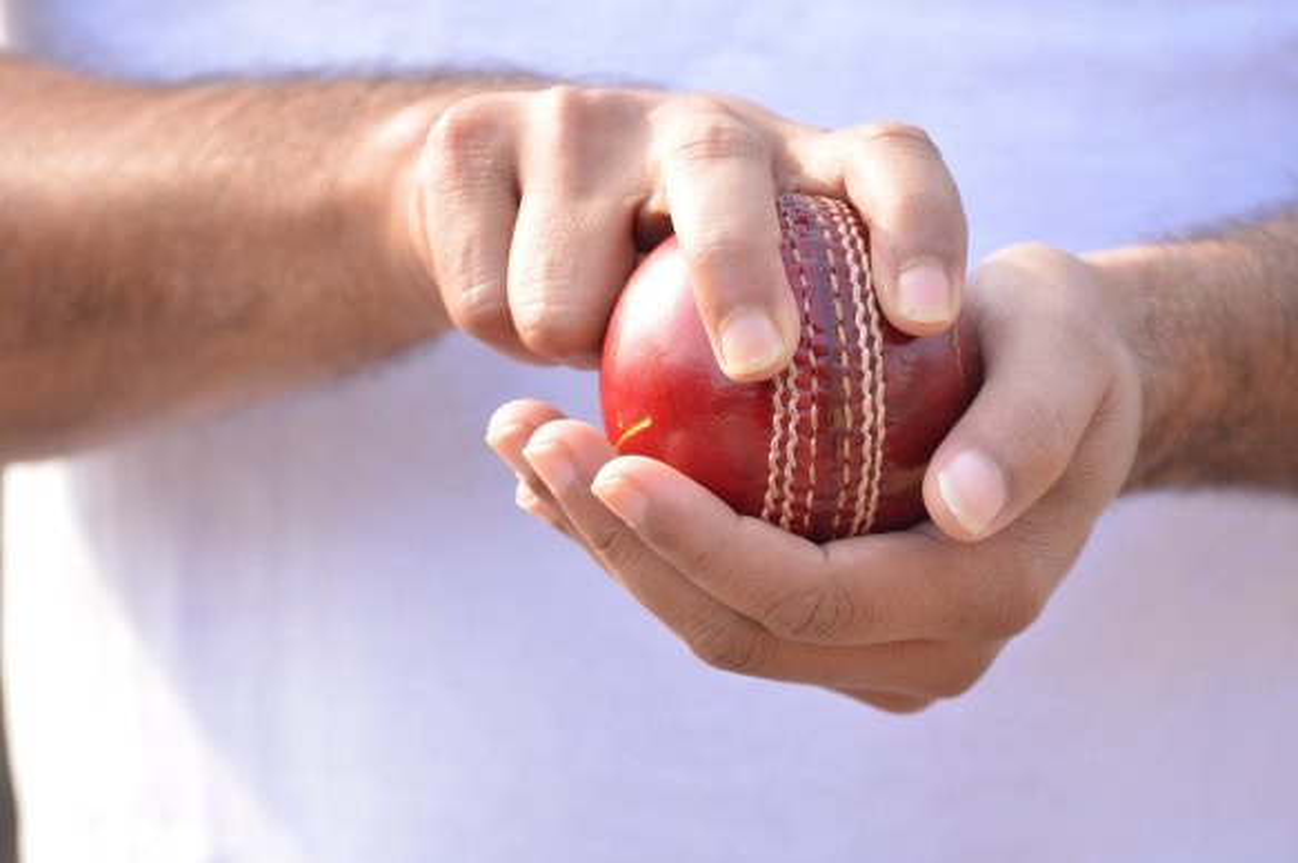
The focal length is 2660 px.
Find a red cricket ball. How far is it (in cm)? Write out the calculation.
Pixel: (801, 414)
Edges: (605, 348), (952, 423)
Size in pixels = sqrt((952 - 605)**2 + (423 - 348)**2) = 355 px
Actual size ~ 6.8 cm
Distance from the camera = focal length * actual size / size in pixels = 2660 * 6.8 / 355 = 51.0 cm
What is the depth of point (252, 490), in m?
0.656
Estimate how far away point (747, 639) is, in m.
0.522
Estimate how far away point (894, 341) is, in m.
0.508
